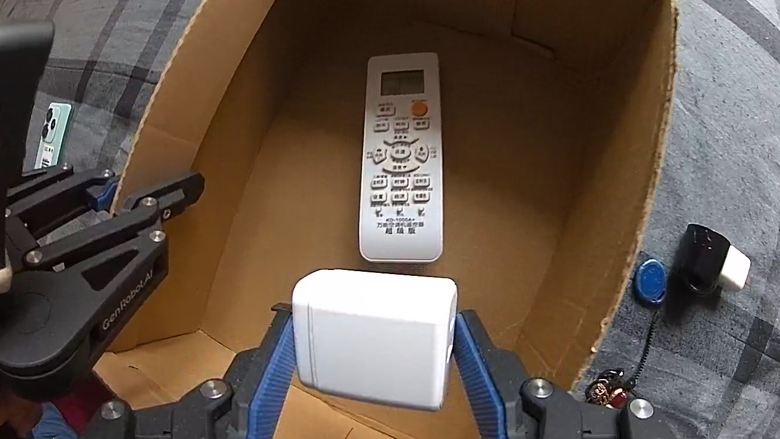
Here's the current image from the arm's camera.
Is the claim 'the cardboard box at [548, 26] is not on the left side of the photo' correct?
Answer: Yes
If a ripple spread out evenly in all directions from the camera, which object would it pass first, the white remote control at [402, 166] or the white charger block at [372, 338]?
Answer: The white charger block
